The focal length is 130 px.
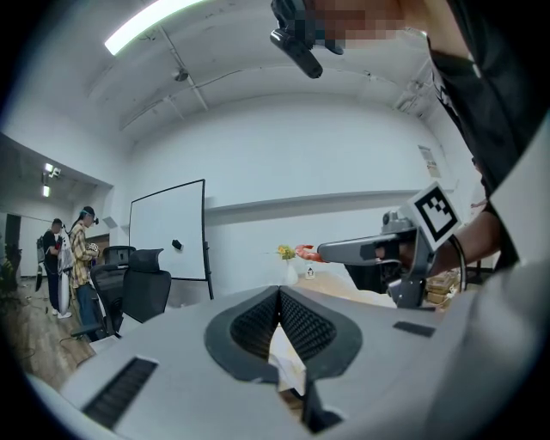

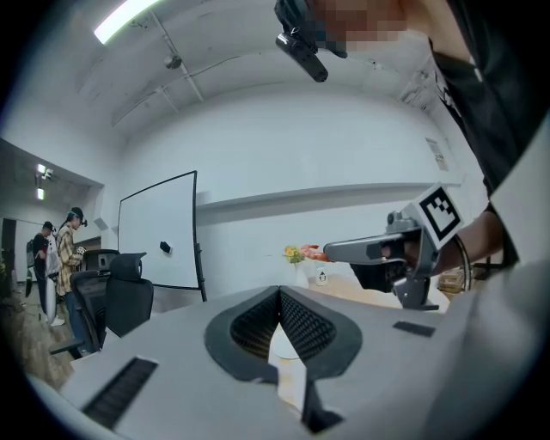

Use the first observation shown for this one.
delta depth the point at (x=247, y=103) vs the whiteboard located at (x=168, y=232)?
14.0 in
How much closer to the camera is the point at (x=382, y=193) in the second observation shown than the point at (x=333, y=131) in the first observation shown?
7.1 in
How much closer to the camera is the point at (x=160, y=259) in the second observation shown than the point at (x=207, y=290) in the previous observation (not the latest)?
16.0 in
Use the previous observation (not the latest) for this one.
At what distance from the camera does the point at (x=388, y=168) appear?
45.5 in
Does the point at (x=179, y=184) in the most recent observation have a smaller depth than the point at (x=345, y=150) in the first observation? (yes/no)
yes
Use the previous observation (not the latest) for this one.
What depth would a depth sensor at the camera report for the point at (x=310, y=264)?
40.2 in
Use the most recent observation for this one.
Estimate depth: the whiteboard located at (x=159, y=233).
33.4 in
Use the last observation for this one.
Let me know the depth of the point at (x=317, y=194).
43.6 in
